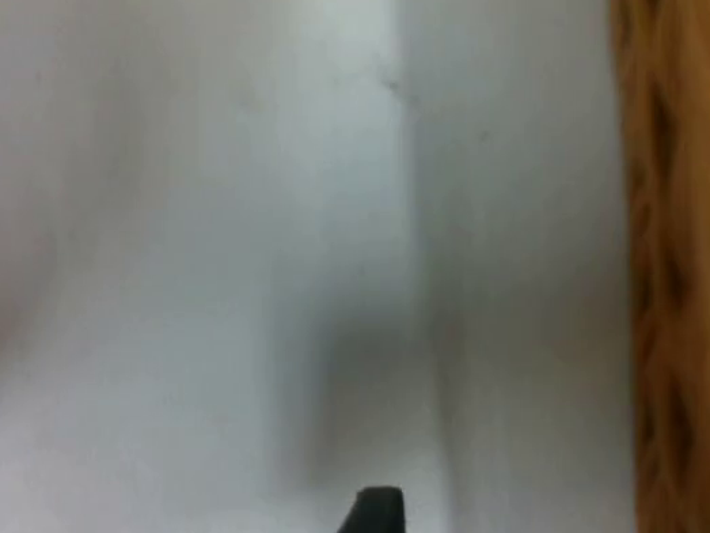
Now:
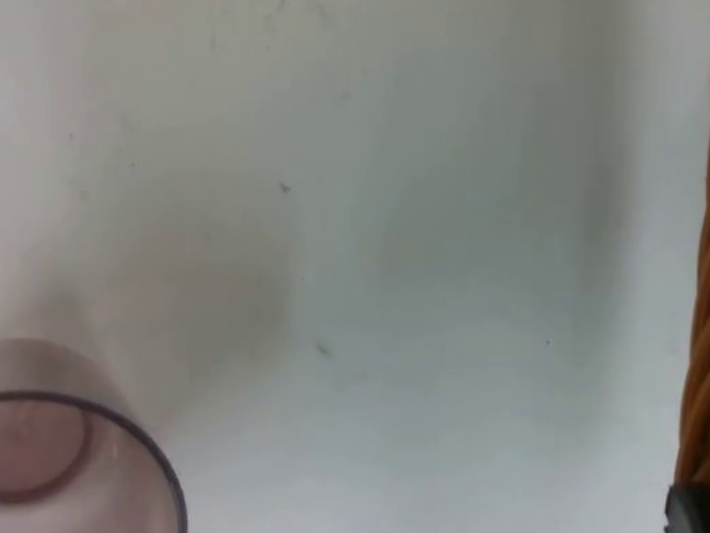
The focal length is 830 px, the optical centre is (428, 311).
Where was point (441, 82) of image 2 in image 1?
out of view
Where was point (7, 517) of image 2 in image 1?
out of view
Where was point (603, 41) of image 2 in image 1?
out of view
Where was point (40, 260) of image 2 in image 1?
out of view
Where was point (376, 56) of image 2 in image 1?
out of view
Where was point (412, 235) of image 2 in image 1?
out of view
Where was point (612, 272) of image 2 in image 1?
out of view
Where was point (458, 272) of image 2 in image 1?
out of view
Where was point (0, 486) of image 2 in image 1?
out of view
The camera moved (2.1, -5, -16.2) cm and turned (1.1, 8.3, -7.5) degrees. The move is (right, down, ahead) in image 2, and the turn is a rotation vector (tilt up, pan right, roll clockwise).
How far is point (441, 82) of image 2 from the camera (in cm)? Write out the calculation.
Match in image 1: out of view, so can't triangulate
Estimated depth ≈ 30.9 cm
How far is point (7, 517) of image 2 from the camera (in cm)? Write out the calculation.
Match in image 1: out of view, so can't triangulate
Estimated depth ≈ 26.5 cm
